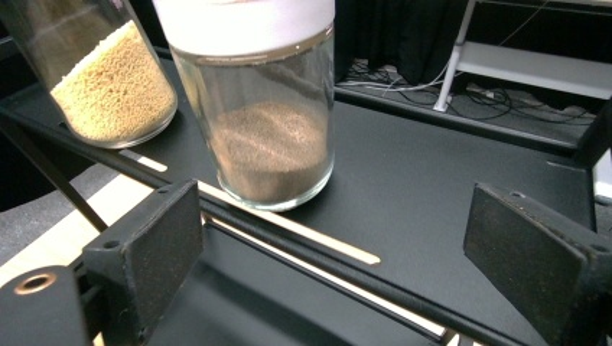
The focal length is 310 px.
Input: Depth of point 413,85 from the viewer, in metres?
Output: Around 2.297m.
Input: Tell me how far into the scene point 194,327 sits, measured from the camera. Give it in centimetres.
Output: 36.7cm or so.
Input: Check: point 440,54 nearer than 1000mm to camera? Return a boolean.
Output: false
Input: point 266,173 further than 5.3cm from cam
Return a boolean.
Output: true
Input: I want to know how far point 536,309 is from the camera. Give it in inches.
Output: Roughly 2.7in from the viewpoint.
